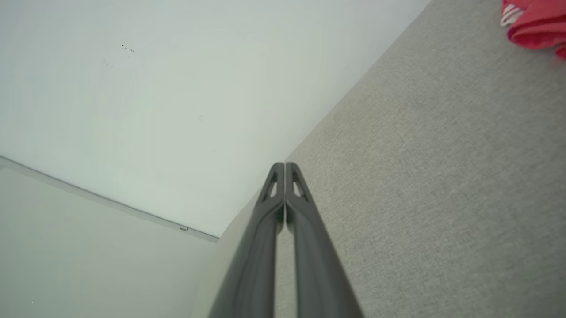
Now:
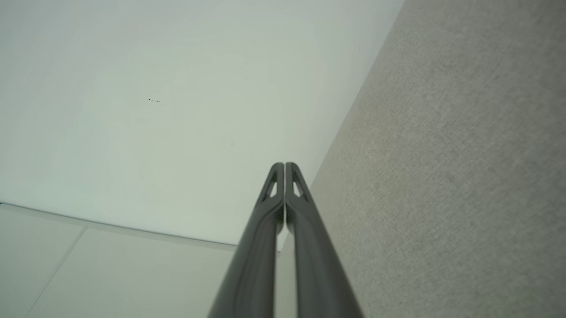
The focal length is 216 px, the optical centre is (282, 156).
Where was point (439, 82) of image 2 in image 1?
[409, 115]
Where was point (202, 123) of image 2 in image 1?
[173, 86]
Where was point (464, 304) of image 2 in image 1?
[387, 296]
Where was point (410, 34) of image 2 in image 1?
[395, 68]
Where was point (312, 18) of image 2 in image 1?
[314, 23]
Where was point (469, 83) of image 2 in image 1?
[432, 122]
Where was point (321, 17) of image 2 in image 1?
[322, 25]
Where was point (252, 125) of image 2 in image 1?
[225, 105]
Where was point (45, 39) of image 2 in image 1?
out of view
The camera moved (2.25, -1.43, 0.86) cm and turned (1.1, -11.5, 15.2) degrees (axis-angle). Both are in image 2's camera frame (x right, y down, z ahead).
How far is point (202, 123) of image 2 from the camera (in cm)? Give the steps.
Match in image 1: (173, 86)
Lens distortion: small
With the camera's turn undone = (173, 86) rotated by (-1.1, 11.5, -15.2) degrees = (211, 119)
Shift in x = 211 - 202 = 9 px, too small to triangulate
Estimated depth ≈ 69.1 cm
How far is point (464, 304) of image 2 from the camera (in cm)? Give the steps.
Match in image 1: (387, 296)
Lens distortion: too large to triangulate
Estimated depth ≈ 14.2 cm
